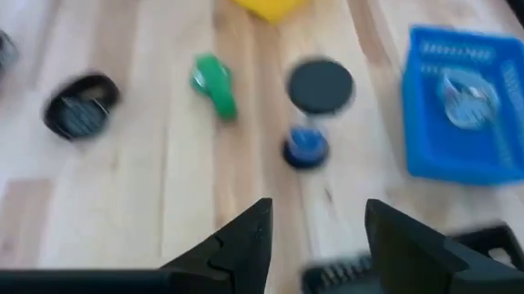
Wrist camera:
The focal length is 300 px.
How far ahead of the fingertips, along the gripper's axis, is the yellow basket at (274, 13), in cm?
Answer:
30.5
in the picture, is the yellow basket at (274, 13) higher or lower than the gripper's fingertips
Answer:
higher
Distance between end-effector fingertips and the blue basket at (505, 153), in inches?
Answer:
10.3
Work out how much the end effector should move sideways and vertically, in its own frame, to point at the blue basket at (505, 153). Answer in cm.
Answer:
19.4 to the right; 3.6 down
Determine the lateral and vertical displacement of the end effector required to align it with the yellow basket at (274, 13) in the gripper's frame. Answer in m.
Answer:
0.033 to the left; 0.100 up
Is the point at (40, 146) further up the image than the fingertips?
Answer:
yes
